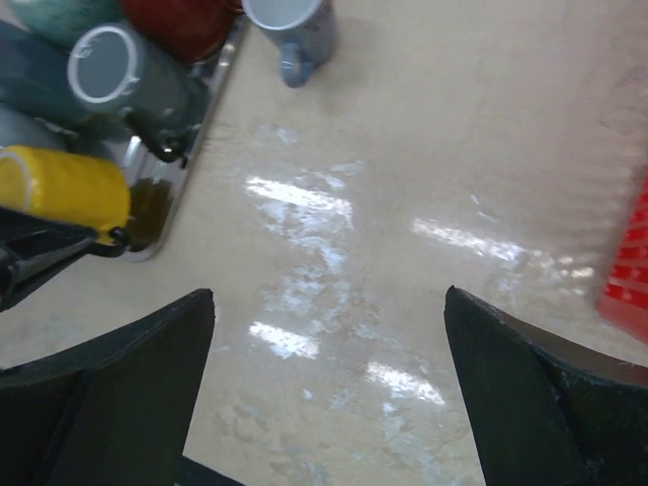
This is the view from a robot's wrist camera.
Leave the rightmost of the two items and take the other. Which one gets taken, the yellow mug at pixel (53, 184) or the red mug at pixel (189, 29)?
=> the yellow mug
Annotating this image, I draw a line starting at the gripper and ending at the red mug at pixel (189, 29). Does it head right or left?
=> left
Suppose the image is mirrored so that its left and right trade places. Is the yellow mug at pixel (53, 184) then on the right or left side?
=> right
